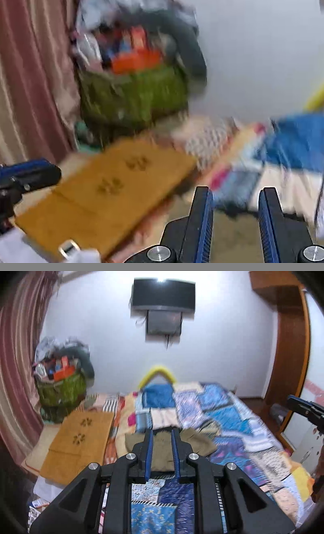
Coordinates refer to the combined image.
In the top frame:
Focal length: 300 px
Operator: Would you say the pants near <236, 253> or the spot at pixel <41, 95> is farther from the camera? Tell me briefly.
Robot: I think the spot at pixel <41, 95>.
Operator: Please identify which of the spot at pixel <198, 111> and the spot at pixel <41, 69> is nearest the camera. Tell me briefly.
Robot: The spot at pixel <41, 69> is closer to the camera.
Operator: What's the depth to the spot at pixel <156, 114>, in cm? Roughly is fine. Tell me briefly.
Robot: About 170 centimeters from the camera.
